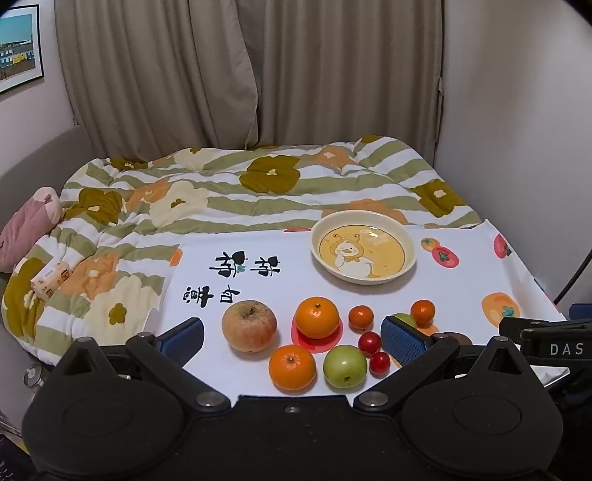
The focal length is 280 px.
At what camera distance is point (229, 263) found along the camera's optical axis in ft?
1.66

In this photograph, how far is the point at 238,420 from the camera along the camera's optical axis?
54mm

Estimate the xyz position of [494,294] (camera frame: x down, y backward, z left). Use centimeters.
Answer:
(7.0, -41.1, -38.0)

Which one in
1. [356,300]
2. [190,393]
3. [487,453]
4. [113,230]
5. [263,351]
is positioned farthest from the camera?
[113,230]

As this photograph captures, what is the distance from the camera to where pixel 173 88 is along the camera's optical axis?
44.99 inches

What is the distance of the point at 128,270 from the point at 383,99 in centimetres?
147.0

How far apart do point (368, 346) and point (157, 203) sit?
100.9 centimetres

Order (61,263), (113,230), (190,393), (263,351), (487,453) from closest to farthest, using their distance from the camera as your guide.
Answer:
(487,453) < (190,393) < (263,351) < (61,263) < (113,230)

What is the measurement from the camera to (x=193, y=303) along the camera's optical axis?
17.10 inches

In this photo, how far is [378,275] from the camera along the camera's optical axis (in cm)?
45.9

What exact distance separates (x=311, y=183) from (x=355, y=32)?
905mm

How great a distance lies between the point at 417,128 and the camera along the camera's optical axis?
1380mm

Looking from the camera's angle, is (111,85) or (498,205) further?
(111,85)

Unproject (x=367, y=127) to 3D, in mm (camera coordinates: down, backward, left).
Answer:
(-731, -1397, -426)

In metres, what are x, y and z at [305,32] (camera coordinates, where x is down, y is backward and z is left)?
(-1.099, -1.016, -0.068)

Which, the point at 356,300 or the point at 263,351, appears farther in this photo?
the point at 356,300

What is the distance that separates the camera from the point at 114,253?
838mm

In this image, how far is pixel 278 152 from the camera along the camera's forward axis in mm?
1310

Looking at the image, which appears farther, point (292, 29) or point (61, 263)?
point (292, 29)

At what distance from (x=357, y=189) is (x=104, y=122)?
1493mm

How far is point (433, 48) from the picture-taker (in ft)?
3.31

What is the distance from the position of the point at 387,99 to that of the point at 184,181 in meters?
1.16

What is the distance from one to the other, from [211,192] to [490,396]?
3.590 ft
